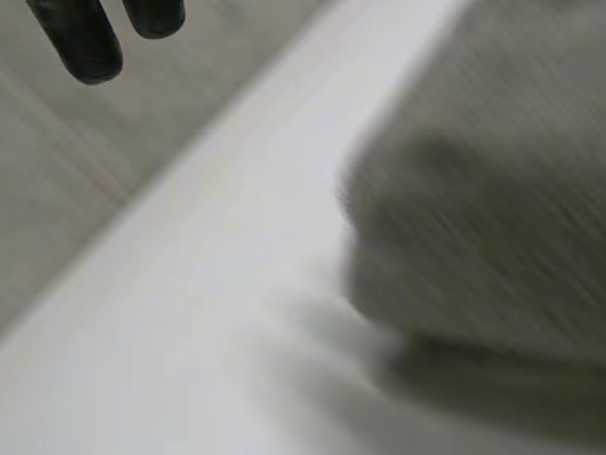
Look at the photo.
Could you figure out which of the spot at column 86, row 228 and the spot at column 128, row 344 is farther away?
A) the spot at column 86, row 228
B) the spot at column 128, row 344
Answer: A
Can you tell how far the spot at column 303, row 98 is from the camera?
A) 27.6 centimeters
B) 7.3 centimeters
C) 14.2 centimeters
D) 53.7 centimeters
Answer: D
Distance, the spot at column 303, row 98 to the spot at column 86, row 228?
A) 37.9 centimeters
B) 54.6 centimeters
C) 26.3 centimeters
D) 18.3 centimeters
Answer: C
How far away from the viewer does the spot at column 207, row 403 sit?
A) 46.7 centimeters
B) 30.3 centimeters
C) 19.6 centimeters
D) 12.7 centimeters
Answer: B
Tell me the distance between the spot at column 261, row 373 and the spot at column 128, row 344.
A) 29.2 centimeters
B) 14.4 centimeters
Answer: B
